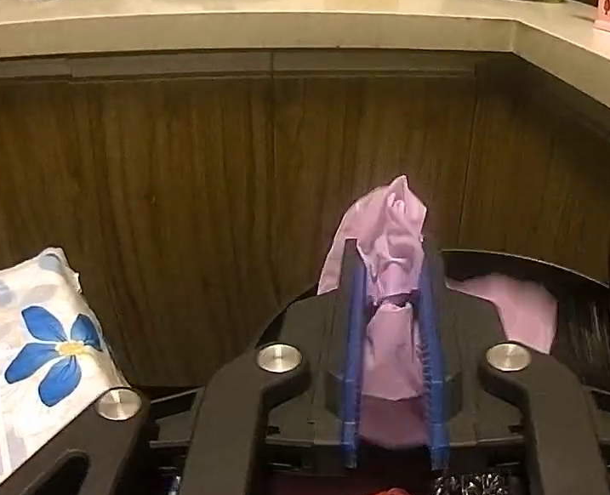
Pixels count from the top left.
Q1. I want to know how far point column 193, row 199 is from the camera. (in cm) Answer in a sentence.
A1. Along the camera's viewing axis, point column 193, row 199 is 76.9 centimetres out.

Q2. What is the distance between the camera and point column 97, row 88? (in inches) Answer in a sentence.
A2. The z-distance from the camera to point column 97, row 88 is 26.4 inches.

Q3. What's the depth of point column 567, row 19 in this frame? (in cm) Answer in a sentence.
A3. The z-distance from the camera to point column 567, row 19 is 68.7 centimetres.

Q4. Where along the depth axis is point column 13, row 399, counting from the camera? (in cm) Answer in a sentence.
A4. Point column 13, row 399 is at a depth of 30.3 centimetres.

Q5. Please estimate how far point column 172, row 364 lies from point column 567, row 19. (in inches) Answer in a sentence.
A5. Measured point to point, point column 172, row 364 and point column 567, row 19 are 35.8 inches apart.

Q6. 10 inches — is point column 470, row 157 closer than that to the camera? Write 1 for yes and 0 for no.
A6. 0

